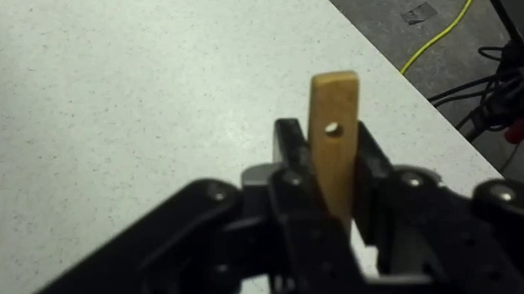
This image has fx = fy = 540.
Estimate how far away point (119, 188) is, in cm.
38.4
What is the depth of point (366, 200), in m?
0.14
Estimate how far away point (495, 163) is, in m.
1.39
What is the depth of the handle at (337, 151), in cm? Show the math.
Physical span ≈ 1.3 cm
Endpoints: (310, 151), (356, 152)
Span in the image = √((356 - 310)² + (152 - 151)²) = 46 px
Distance from the camera = focal length · physical span / span in the image = 540 · 1.3 / 46 = 15.3 cm
